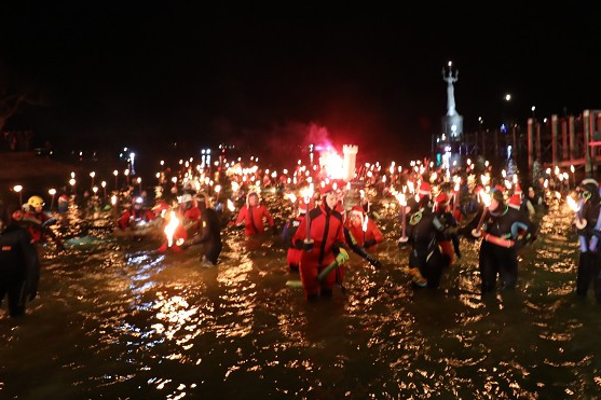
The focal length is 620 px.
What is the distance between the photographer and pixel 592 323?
26.0ft

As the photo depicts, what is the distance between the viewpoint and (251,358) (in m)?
7.56

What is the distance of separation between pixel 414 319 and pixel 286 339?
1.83 meters

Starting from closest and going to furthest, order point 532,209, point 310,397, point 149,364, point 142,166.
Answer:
point 310,397, point 149,364, point 532,209, point 142,166

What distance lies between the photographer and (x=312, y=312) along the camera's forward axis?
30.7ft

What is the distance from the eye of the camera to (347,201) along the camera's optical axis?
72.1 ft

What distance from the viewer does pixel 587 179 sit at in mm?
8781

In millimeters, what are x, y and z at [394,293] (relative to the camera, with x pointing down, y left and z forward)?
(1521, -1565, 10239)

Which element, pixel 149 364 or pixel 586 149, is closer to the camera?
pixel 149 364

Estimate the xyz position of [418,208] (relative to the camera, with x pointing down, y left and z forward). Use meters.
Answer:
(0.21, -2.92, 15.13)

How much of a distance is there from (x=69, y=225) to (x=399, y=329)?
15811 millimetres

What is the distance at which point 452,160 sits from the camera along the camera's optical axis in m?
54.5

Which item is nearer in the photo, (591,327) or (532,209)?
(591,327)

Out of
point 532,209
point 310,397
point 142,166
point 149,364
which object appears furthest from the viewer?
point 142,166

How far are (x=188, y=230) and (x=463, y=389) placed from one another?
1072cm

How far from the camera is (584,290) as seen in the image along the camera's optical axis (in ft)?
29.7

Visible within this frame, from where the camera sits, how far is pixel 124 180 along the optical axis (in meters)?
39.7

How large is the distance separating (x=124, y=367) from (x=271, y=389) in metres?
1.89

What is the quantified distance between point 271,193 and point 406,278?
2174 cm

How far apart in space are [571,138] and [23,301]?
36.5 meters

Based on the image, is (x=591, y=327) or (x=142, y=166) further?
(x=142, y=166)

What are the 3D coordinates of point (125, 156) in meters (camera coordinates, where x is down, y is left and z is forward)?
(-5.29, 20.15, 75.82)

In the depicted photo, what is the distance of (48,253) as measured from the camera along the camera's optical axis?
15.8 metres
